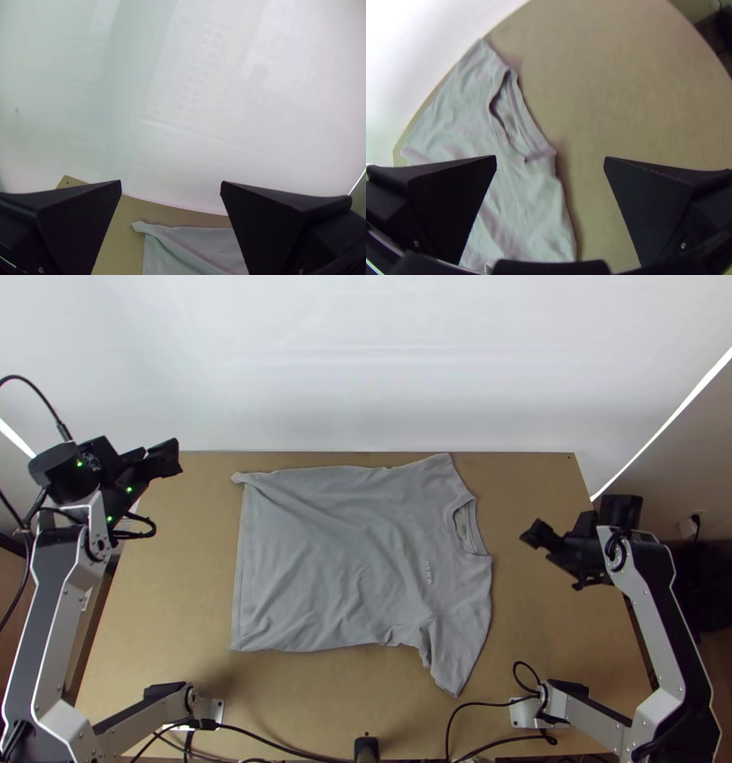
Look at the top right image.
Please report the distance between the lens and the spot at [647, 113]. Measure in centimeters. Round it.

The camera is 21 cm from the spot at [647, 113].

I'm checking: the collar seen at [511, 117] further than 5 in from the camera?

Yes

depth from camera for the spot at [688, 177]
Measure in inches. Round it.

Roughly 2 in.

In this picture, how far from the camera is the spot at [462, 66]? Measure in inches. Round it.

Maybe 16 in.

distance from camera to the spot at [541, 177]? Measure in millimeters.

I'd say 268 mm.

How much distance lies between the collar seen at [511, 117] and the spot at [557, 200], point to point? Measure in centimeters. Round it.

It's about 16 cm.

